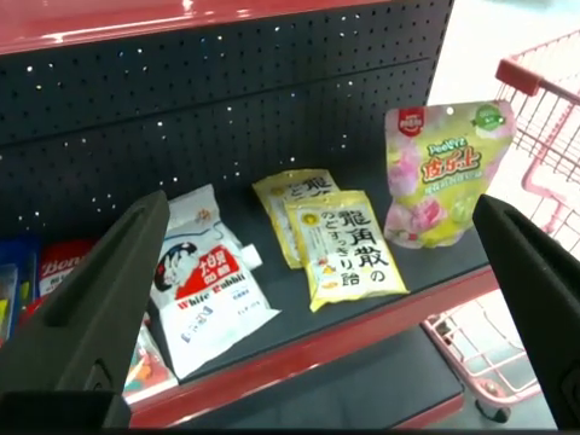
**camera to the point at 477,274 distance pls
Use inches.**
I'd estimate 22.0 in.

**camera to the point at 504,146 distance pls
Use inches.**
I'd estimate 20.1 in.

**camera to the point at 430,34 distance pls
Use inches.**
I'd estimate 24.4 in.

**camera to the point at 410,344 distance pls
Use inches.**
I'd estimate 35.1 in.

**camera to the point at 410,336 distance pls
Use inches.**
I'd estimate 35.7 in.

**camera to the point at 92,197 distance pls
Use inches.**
I'd estimate 22.6 in.

